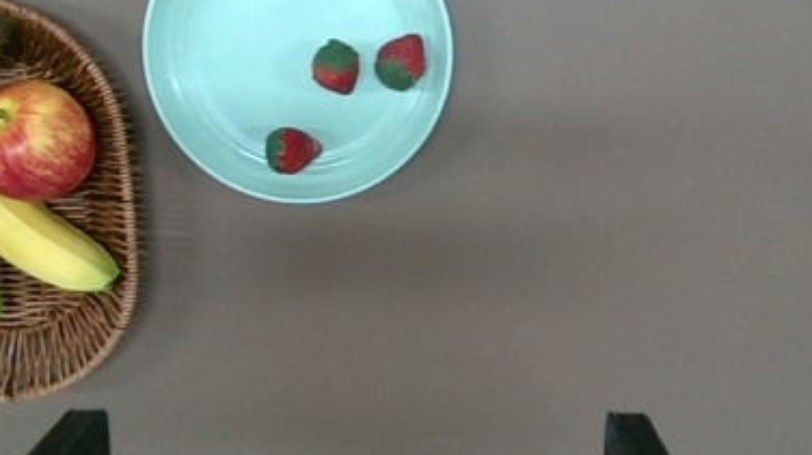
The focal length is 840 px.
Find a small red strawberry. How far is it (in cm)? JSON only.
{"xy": [292, 149], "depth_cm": 53.7}
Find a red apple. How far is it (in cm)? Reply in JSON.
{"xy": [24, 136], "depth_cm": 49.3}
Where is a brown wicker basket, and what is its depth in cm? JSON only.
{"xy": [52, 333], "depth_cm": 58.3}
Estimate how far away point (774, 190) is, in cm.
57.9
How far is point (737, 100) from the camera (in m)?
0.567
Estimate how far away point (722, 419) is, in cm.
61.2
